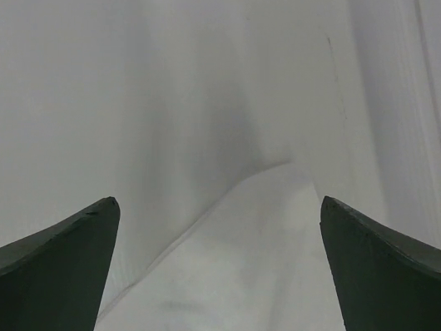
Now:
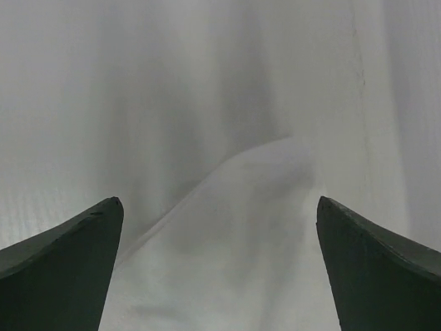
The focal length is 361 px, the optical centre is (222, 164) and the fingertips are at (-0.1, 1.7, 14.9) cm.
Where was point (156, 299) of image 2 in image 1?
[184, 296]
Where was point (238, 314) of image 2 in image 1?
[250, 310]
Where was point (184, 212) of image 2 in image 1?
[205, 225]
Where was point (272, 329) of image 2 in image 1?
[280, 324]
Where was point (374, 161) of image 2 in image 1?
[360, 181]
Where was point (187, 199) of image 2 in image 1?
[208, 213]
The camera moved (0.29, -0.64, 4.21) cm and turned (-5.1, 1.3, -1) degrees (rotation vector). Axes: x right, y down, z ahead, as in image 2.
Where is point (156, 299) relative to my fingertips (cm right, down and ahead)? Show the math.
Match in image 1: (184, 296)
Lens distortion: small
Corrected for the turn = (184, 296) rotated by (5.1, -1.3, 1) degrees = (175, 260)
Shift in y = 260 - 299 = -39 px
Pixels from centre = 260 - 164 = 96 px
Depth = (focal length * move down - pixels from centre * move ahead) / shift = (361 * (-0.64) - 96 * 4.21) / (-39) = (-231.04 - 404.16) / (-39) = -635.2 / (-39) = 16.3 cm
Right of the camera = (x - centre x) * depth / focal length = (156 - 222) * 16.3 / 361 = -3.0 cm
Down from the camera = (y - centre y) * depth / focal length = (299 - 164) * 16.3 / 361 = 6.1 cm
Offset = (right, down, depth) - fingertips = (-3.0, 6.1, 16.3) - (-0.1, 1.7, 14.9) = (-2.9, 4.4, 1.4) cm
Between the fingers? no
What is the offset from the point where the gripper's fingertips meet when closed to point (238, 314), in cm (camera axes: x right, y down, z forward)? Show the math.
Match in image 1: (250, 310)
Lens distortion: small
Corrected for the turn = (250, 310) rotated by (5.1, -1.3, 1) degrees = (239, 274)
Shift in y = 274 - 314 = -40 px
Pixels from centre = 274 - 164 = 110 px
Depth = (focal length * move down - pixels from centre * move ahead) / shift = (361 * (-0.64) - 110 * 4.21) / (-40) = (-231.04 - 463.1) / (-40) = -694.14 / (-40) = 17.4 cm
Right of the camera = (x - centre x) * depth / focal length = (238 - 222) * 17.4 / 361 = 0.8 cm
Down from the camera = (y - centre y) * depth / focal length = (314 - 164) * 17.4 / 361 = 7.2 cm
Offset = (right, down, depth) - fingertips = (0.8, 7.2, 17.4) - (-0.1, 1.7, 14.9) = (0.9, 5.5, 2.5) cm
Between the fingers? no
